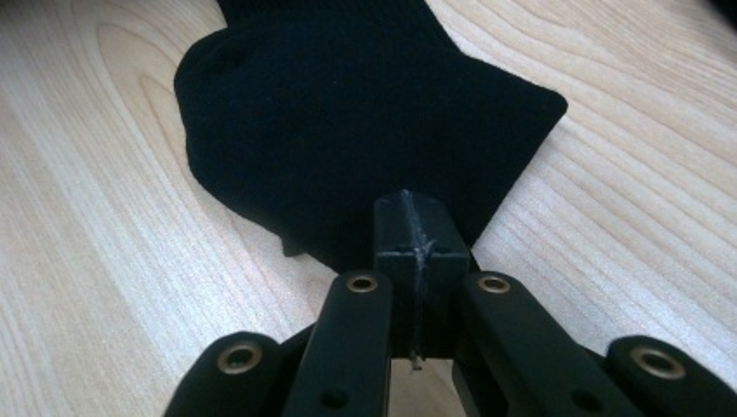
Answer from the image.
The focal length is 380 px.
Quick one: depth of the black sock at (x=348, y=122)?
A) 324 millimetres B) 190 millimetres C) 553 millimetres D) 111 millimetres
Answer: D)
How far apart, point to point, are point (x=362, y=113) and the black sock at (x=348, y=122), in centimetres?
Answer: 0.5 centimetres
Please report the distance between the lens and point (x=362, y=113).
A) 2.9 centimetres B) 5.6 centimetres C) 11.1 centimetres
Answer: C)
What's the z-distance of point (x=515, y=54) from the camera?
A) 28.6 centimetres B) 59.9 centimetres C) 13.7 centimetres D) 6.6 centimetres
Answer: C)
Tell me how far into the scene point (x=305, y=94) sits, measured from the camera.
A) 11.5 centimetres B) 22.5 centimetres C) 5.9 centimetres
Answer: A)
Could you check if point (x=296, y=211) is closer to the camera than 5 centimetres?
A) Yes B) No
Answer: B)
